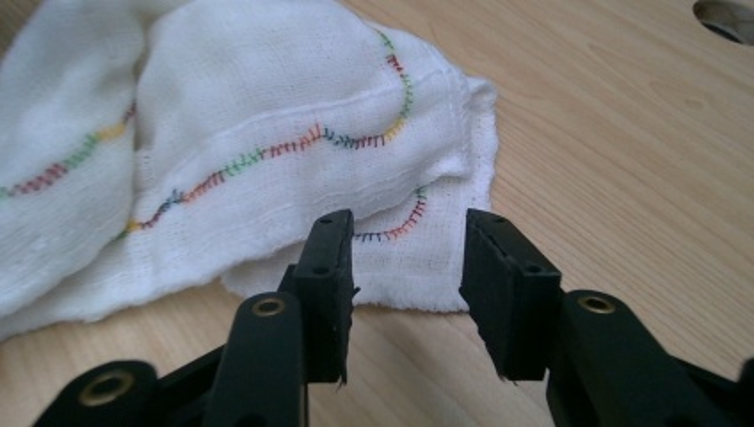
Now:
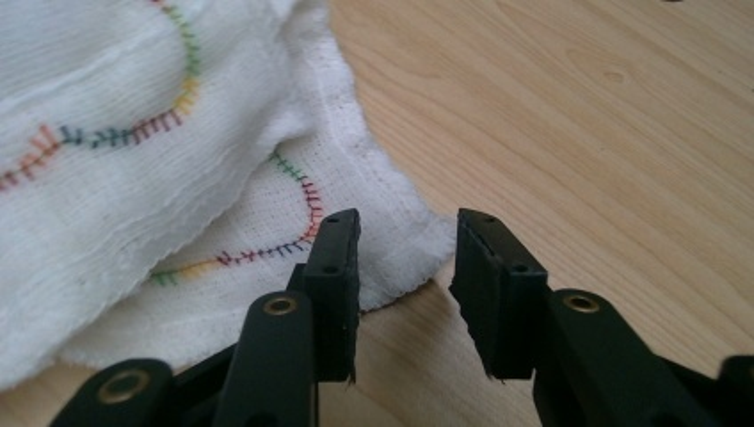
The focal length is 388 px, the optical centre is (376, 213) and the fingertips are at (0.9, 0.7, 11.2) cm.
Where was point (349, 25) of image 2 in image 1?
[471, 59]
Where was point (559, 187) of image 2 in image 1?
[640, 184]
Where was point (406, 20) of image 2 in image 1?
[515, 56]
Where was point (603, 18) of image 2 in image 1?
[685, 58]
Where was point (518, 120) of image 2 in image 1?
[606, 132]
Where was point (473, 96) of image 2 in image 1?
[569, 113]
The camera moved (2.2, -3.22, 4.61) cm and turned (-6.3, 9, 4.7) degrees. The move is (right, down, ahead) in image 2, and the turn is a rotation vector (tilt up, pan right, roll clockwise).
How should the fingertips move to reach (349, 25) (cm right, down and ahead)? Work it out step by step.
Match in image 1: (471, 59)
Lens distortion: small
Corrected for the turn = (471, 59) rotated by (6.3, -9, -4.7) degrees = (397, 6)
Parallax in x = 397 - 349 = 48 px
Pixels from centre = 397 - 376 = 21 px
Depth = (focal length × move right - pixels from centre × move ahead) / parallax = (388 × 2.2 - 21 × 4.61) / 48 = (853.6 - 96.81) / 48 = 756.79 / 48 = 15.8 cm
Right of the camera = (x - centre x) × depth / focal length = (349 - 376) × 15.8 / 388 = -1.1 cm
Down from the camera = (y - centre y) × depth / focal length = (25 - 213) × 15.8 / 388 = -7.7 cm
Offset = (right, down, depth) - fingertips = (-1.1, -7.7, 15.8) - (0.9, 0.7, 11.2) = (-2.0, -8.4, 4.6) cm
Would the fingertips close on that exact spot? no
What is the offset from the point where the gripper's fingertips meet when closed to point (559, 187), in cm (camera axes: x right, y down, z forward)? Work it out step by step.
Match in image 1: (640, 184)
Lens distortion: small
Corrected for the turn = (640, 184) rotated by (6.3, -9, -4.7) degrees = (558, 127)
Parallax in y = 127 - 187 = -60 px
Pixels from centre = 127 - 213 = -86 px
Depth = (focal length × move down - pixels from centre × move ahead) / parallax = (388 × (-3.22) - (-86) × 4.61) / (-60) = (-1249.36 - (-396.46)) / (-60) = -852.9 / (-60) = 14.2 cm
Right of the camera = (x - centre x) × depth / focal length = (559 - 376) × 14.2 / 388 = 6.7 cm
Down from the camera = (y - centre y) × depth / focal length = (187 - 213) × 14.2 / 388 = -1.0 cm
Offset = (right, down, depth) - fingertips = (6.7, -1.0, 14.2) - (0.9, 0.7, 11.2) = (5.8, -1.7, 3.0) cm
Would the fingertips close on that exact spot? no
